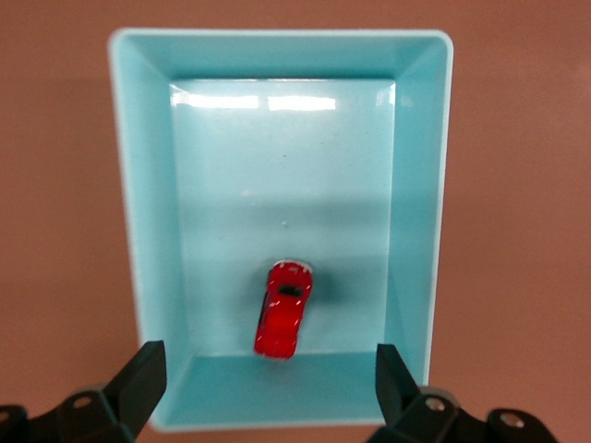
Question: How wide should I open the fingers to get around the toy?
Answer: 4.1 centimetres.

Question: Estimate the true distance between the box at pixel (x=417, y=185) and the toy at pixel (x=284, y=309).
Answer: 16.8 centimetres.

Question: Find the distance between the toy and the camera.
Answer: 34.1 centimetres.

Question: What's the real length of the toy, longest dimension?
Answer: 9.8 centimetres.

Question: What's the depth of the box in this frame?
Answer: 31.3 centimetres.

